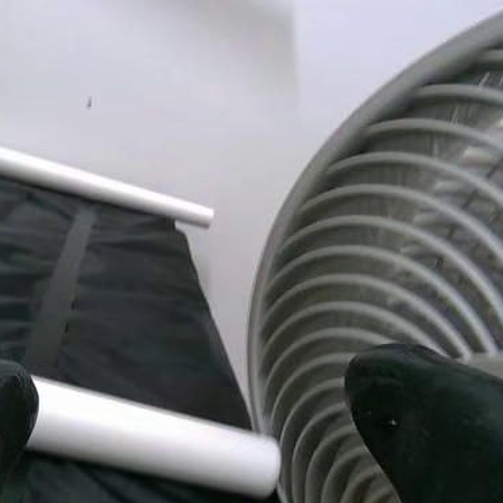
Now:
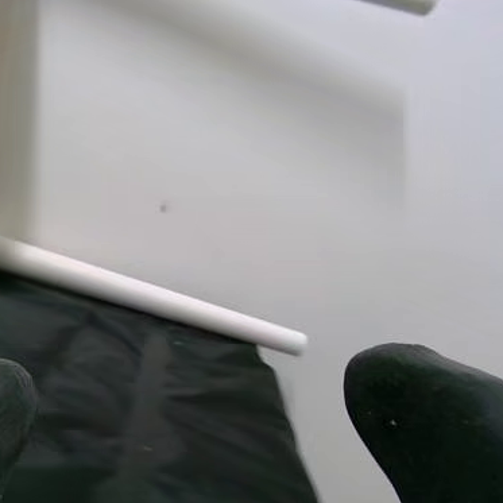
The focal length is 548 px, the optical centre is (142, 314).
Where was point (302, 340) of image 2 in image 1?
[210, 214]
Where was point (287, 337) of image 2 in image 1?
[198, 212]
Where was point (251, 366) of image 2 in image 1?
[167, 230]
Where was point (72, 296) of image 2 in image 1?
[12, 181]
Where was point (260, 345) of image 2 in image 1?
[176, 220]
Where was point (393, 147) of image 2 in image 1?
[280, 44]
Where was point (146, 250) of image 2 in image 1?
[75, 142]
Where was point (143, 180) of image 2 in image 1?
[69, 77]
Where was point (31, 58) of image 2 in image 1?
out of view
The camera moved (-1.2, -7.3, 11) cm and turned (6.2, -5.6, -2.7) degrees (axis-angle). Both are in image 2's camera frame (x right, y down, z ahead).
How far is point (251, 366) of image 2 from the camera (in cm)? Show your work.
In image 1: (167, 230)
Lens distortion: small
Corrected for the turn = (167, 230) rotated by (-6.2, 5.6, 2.7) degrees = (223, 292)
Parallax in y = 292 - 366 = -74 px
Pixels from centre = 292 - 314 = -22 px
Depth = (focal length · move down - pixels from centre · move ahead) / parallax = (548 · (-7.3) - (-22) · 11) / (-74) = (-4000.4 - (-242)) / (-74) = -3758.4 / (-74) = 50.8 cm
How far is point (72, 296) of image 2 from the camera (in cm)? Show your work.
In image 1: (12, 181)
Lens distortion: small
Corrected for the turn = (12, 181) rotated by (-6.2, 5.6, 2.7) degrees = (74, 240)
Parallax in y = 240 - 296 = -56 px
Pixels from centre = 240 - 314 = -74 px
Depth = (focal length · move down - pixels from centre · move ahead) / parallax = (548 · (-7.3) - (-74) · 11) / (-56) = (-4000.4 - (-814)) / (-56) = -3186.4 / (-56) = 56.9 cm
